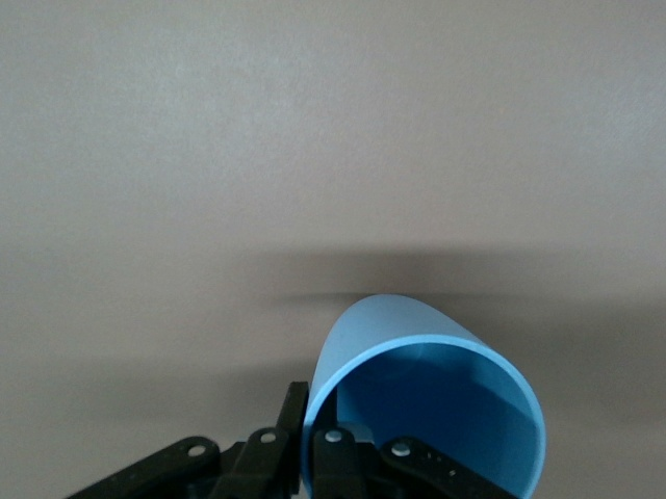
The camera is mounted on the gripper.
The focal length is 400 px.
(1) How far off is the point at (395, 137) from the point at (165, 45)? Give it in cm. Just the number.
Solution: 12.0
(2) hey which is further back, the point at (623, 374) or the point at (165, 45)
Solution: point at (623, 374)
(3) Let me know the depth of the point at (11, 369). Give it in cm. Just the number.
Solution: 22.4
